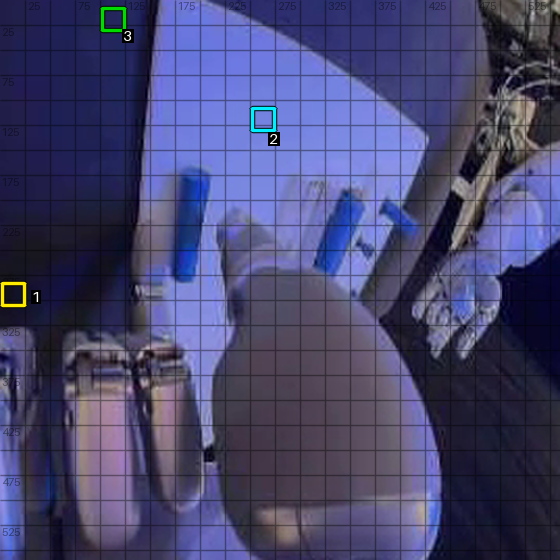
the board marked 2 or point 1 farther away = board marked 2
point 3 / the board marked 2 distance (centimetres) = 9.1
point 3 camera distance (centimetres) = 7.5
